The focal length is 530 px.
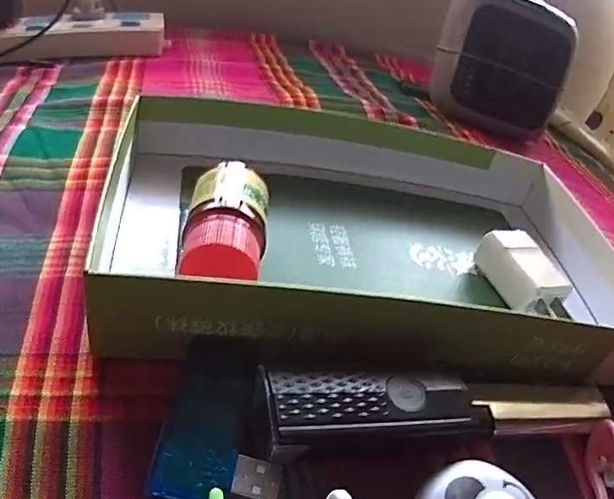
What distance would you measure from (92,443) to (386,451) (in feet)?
0.284

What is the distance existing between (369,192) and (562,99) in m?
0.506

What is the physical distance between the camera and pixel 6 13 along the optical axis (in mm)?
384

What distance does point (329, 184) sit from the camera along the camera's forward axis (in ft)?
0.929

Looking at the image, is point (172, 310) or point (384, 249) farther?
point (384, 249)

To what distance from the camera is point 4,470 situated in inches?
4.77

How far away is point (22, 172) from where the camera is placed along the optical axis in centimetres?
24.0

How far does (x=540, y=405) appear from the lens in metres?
0.179

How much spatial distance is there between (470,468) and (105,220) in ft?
0.462

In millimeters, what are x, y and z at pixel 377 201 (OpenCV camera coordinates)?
(37, -26, 281)

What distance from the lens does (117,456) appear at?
0.134 meters

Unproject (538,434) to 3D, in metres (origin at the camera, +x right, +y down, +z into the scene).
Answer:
(0.086, 0.063, 0.172)

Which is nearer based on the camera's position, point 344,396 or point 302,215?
point 344,396

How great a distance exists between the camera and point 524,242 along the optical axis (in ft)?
0.812

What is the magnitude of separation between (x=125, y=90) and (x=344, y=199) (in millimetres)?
179

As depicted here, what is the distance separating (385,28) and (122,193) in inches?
18.90

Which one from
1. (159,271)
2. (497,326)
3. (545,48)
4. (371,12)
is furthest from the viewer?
(371,12)

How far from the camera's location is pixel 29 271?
0.611ft

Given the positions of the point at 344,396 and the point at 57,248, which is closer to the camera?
the point at 344,396

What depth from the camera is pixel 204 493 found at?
0.396 ft

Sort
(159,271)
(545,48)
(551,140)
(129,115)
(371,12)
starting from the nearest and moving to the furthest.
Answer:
(159,271), (129,115), (545,48), (551,140), (371,12)

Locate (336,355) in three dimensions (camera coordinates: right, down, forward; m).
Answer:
(0.009, 0.032, 0.159)

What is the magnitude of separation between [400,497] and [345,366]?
44mm
